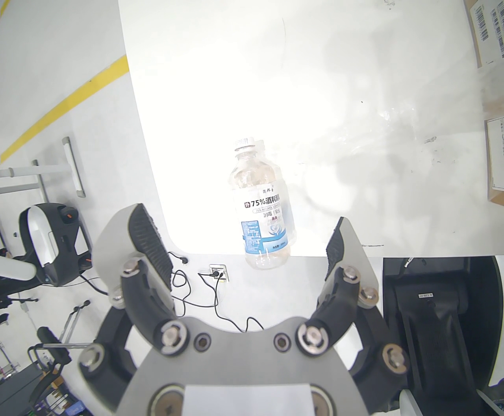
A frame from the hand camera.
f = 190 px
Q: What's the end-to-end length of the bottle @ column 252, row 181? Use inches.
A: 6.9 inches
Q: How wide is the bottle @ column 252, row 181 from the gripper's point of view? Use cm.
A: 6.0 centimeters
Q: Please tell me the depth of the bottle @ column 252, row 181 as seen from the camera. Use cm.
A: 24.2 centimeters
